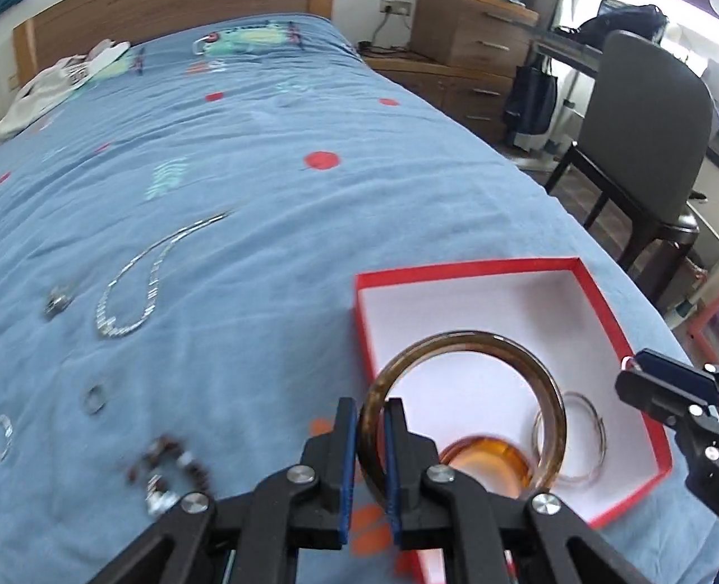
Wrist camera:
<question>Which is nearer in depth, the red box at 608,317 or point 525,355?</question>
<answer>point 525,355</answer>
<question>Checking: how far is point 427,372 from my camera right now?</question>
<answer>approximately 23.2 cm</answer>
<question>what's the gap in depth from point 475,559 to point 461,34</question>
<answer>approximately 115.2 cm</answer>
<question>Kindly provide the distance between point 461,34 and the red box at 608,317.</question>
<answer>approximately 155.7 cm</answer>
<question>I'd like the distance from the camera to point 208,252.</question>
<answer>approximately 28.8 cm</answer>
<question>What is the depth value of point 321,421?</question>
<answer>approximately 20.3 cm</answer>
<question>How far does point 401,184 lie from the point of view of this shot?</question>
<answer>approximately 37.8 cm</answer>
